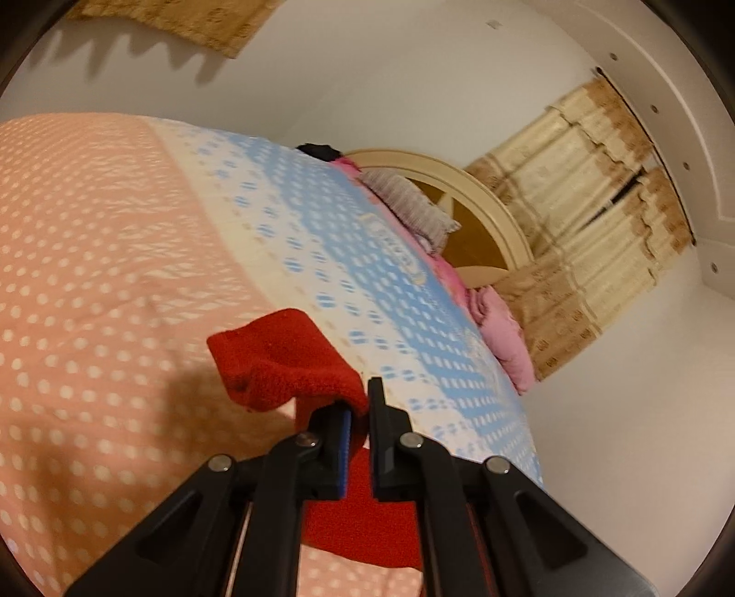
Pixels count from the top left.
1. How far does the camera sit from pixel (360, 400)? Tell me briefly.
The camera's distance to pixel (360, 400) comes out to 9.8 centimetres.
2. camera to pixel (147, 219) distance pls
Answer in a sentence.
Relative to the camera, pixel (147, 219) sits at a depth of 22.5 centimetres.
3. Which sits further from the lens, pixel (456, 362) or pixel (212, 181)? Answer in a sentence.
Of pixel (212, 181) and pixel (456, 362), the camera is farther from pixel (456, 362).
